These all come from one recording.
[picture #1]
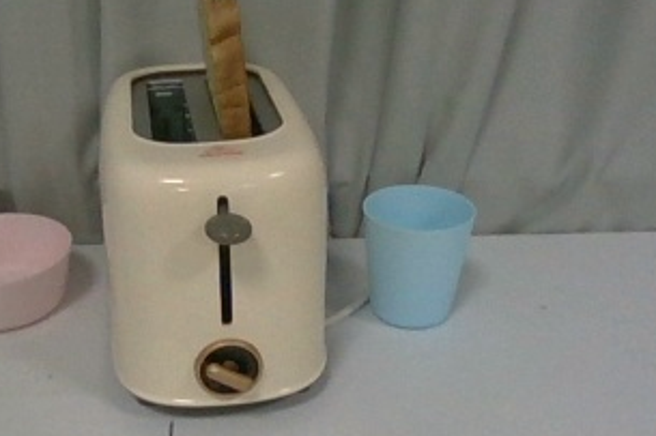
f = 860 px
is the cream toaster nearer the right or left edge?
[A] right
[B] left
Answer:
[B] left
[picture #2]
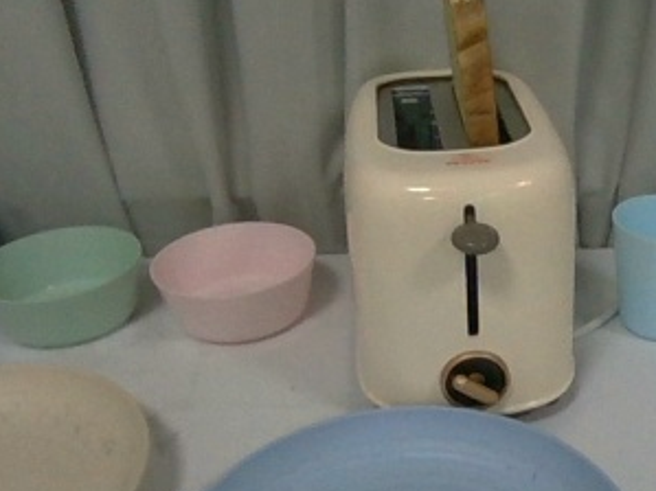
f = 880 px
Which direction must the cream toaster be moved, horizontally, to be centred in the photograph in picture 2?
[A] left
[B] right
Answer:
[A] left
